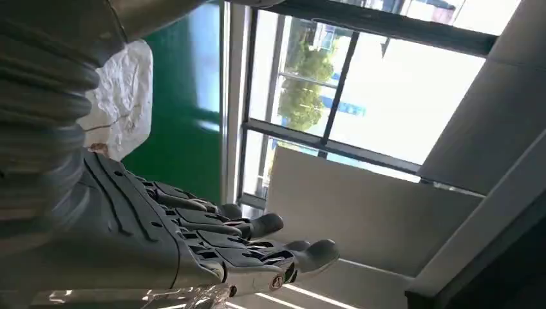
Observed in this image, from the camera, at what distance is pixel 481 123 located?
2.741 m

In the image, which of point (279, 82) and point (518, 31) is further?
point (279, 82)

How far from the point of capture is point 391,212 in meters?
3.559

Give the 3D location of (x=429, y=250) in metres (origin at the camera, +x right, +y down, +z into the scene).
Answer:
(2.078, 1.269, 3.710)

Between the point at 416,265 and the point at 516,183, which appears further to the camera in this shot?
the point at 416,265

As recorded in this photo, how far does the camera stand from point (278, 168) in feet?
12.168

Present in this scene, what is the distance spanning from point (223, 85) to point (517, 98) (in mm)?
2881

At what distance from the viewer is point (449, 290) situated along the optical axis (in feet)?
12.259

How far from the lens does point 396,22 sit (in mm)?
2609

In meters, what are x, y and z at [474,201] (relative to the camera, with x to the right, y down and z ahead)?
(2.298, 0.524, 3.173)

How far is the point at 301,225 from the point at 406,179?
5.273ft

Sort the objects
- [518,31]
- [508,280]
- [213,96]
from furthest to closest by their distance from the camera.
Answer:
[508,280] → [518,31] → [213,96]

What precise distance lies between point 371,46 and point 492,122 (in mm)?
1405

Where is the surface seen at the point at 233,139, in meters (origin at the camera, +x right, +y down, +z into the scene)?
(-0.492, -0.204, 3.379)

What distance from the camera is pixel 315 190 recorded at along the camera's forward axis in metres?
3.714

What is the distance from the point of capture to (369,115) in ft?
10.452

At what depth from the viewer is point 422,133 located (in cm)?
311.3

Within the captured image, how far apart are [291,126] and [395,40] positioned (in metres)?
1.482

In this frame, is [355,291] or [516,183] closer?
[516,183]

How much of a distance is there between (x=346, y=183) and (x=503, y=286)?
217.9 centimetres

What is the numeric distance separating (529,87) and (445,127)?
0.717m

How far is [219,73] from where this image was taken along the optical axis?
97.7 centimetres

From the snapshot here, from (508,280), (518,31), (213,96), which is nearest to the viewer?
(213,96)
